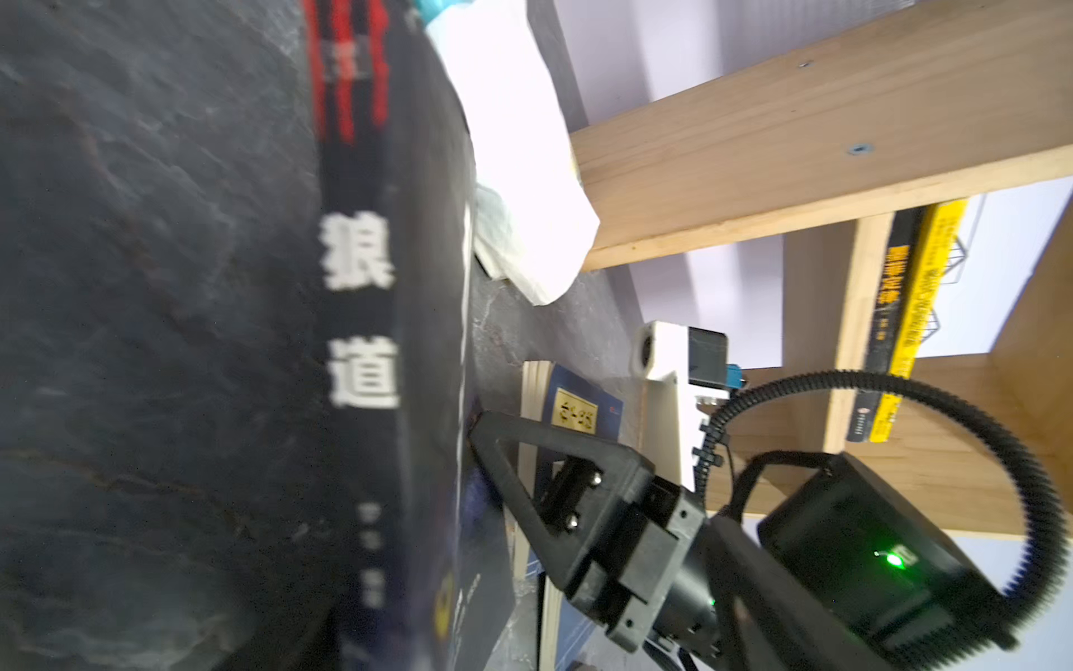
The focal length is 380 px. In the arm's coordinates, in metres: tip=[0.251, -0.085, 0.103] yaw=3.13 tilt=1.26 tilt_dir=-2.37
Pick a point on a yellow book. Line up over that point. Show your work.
Yellow book: pixel (940, 227)
Spot straight below the gripper: (306, 523)
Offset right in the picture: about 0.130 m
Offset up in the picture: about 0.115 m
Picture right, in the arm's axes = (cos(yaw), sin(yaw)) = (cos(3.13), sin(3.13)) = (-1.000, 0.012)
Picture up, in the arm's axes = (-sin(yaw), cos(yaw)) = (-0.012, -1.000)
Move = offset right * picture right + offset up * picture up = 0.130 * (-1.000, 0.012) + 0.115 * (-0.012, -1.000) = (-0.131, -0.113) m
New position = tip + move = (0.251, -0.085) + (-0.131, -0.113) = (0.120, -0.198) m
Distance to move = sqrt((-0.131)^2 + (-0.113)^2) = 0.173 m
Lined up before moving (within 0.02 m)? 0.173 >= 0.02, so no
